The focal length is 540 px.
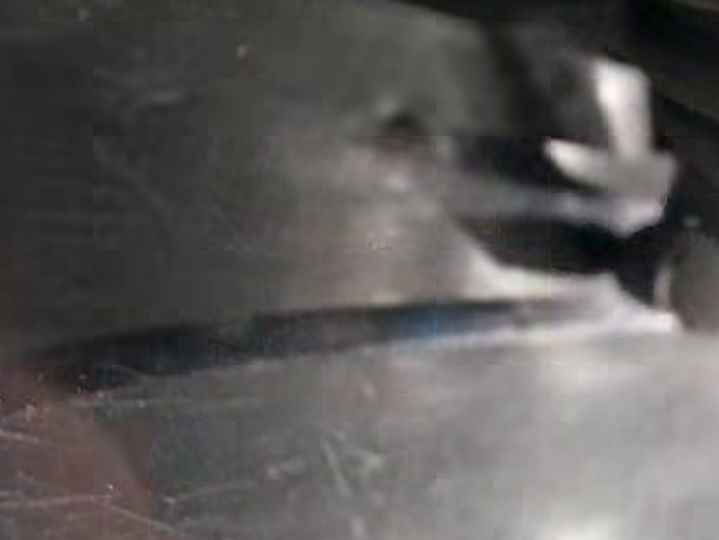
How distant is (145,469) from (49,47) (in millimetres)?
73

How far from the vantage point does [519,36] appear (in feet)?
0.34

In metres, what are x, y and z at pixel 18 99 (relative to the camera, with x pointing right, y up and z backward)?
(-0.053, 0.027, -0.096)

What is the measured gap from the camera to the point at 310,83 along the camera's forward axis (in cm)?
10.3

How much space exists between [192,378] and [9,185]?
43 mm

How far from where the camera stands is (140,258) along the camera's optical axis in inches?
4.03

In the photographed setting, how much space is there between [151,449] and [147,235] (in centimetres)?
3.8

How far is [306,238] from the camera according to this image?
0.371 feet

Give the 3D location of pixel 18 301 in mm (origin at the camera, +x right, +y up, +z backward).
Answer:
(-55, -5, -100)

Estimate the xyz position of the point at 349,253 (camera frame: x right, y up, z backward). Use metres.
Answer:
(-0.002, 0.004, -0.114)

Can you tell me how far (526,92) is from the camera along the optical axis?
10.6cm

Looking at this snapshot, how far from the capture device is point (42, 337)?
10.2 cm

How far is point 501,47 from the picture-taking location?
0.10 m

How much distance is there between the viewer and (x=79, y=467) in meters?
0.10

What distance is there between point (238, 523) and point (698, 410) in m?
0.11

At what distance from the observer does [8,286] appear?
100 mm

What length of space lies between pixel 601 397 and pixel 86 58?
0.401 feet

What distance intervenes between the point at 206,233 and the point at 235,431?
37 mm
